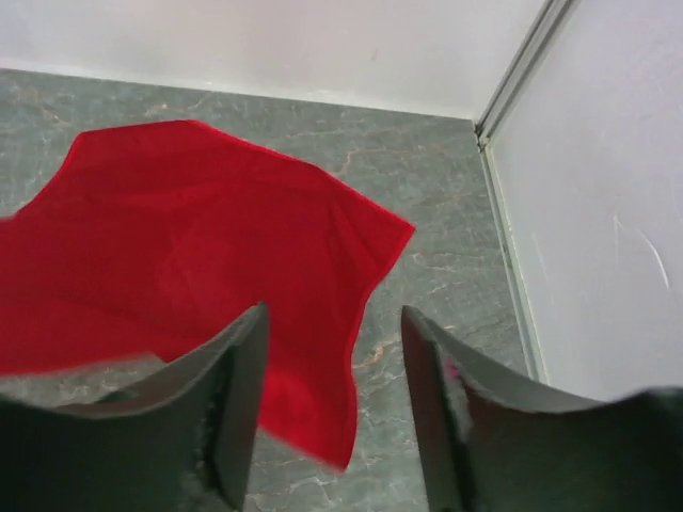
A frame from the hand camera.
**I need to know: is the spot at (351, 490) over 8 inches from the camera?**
Yes.

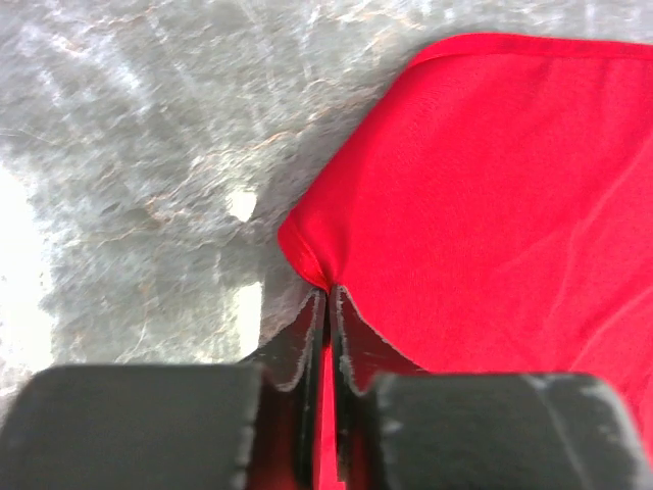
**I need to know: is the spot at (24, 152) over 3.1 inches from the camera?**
Yes.

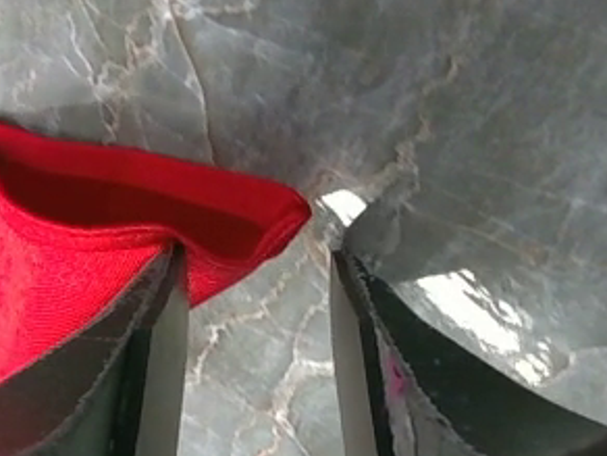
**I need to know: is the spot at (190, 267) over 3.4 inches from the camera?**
Yes.

